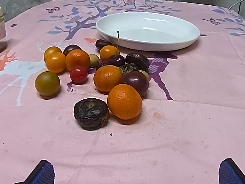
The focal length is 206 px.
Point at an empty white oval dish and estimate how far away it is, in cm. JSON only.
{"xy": [179, 43], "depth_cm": 39.8}
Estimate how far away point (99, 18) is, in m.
0.61
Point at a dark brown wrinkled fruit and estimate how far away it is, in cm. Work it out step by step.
Position in the image: (91, 114)
Edges: (73, 114), (108, 114)
Span in the image = 108 − 73 = 35 px
Physical span ≈ 4.4 cm
Distance = focal length × physical span ÷ span in the image = 206 × 4.4 ÷ 35 = 25.9 cm
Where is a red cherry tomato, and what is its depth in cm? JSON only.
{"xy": [79, 75], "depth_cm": 31.6}
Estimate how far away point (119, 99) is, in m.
0.24
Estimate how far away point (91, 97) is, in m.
0.27
